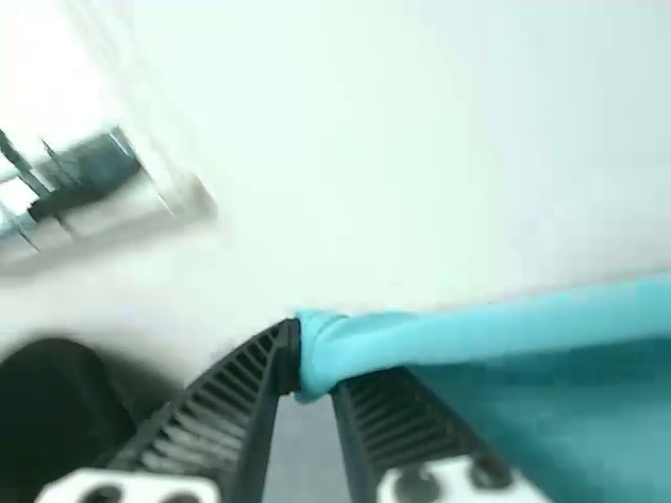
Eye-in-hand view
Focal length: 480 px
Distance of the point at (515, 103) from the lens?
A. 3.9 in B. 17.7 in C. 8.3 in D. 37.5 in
B

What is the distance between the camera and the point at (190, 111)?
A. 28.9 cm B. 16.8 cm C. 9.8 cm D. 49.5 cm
D

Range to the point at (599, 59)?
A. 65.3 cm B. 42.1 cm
B

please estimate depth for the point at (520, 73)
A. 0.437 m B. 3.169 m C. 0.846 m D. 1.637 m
A

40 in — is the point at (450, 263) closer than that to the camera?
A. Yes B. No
A

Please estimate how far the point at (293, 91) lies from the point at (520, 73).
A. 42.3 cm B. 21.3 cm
B

